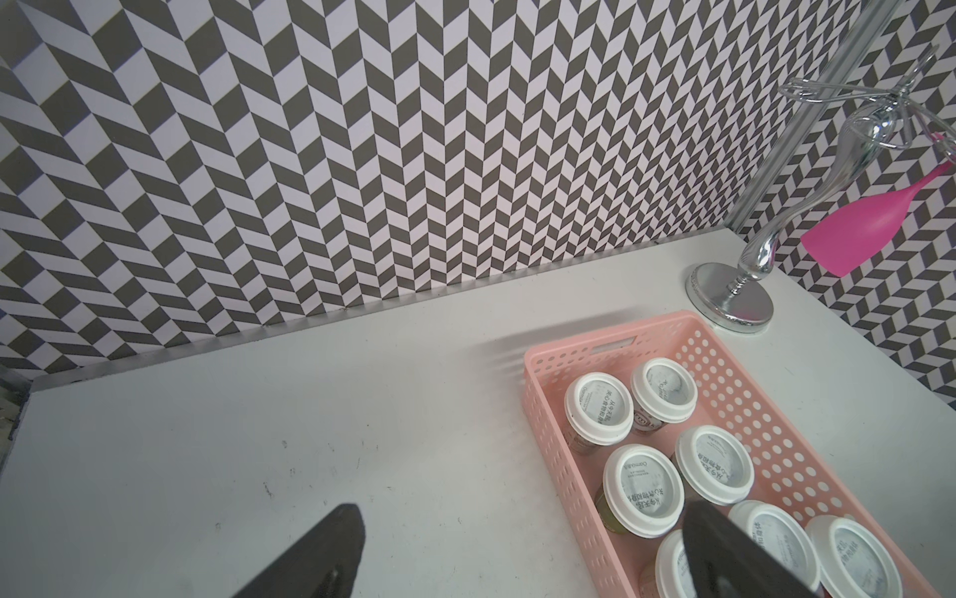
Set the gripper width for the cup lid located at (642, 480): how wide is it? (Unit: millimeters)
roughly 73 mm

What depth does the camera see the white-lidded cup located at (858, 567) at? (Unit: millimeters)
roughly 288 mm

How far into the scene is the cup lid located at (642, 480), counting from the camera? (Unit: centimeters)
roughly 31.0 cm

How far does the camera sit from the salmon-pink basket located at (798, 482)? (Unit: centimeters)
roughly 35.9 cm

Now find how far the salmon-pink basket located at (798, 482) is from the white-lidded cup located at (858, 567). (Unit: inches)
roughly 3.2 in

